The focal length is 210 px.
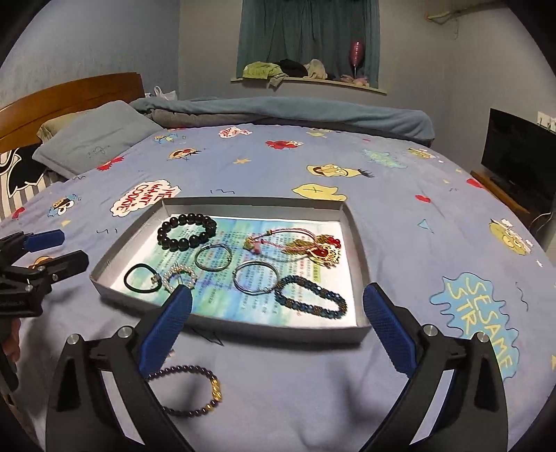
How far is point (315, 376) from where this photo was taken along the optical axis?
13.5cm

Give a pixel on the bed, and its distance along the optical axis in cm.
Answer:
[312,399], 11.8 cm

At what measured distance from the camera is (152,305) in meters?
0.157

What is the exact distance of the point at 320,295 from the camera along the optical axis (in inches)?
7.96

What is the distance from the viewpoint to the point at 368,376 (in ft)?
0.420

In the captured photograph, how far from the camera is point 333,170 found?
493 mm

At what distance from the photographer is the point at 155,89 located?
4.905ft

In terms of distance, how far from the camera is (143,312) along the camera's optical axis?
173 millimetres

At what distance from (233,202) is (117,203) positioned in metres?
0.295

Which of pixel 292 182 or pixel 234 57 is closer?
pixel 292 182

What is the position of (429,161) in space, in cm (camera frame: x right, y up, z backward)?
(57.9, 25.1, -62.3)

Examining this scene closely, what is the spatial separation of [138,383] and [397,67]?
101.12 inches

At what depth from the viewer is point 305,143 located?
71.4cm

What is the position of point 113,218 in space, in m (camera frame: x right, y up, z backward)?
(-0.317, 0.018, -0.330)

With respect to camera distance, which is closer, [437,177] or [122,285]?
[122,285]

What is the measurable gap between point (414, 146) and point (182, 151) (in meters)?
1.007

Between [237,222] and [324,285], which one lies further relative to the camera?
[237,222]

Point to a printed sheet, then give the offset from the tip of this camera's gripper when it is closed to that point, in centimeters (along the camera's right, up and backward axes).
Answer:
[312,274], offset (4.0, -1.4, -9.8)

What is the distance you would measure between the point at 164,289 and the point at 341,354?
19.1cm
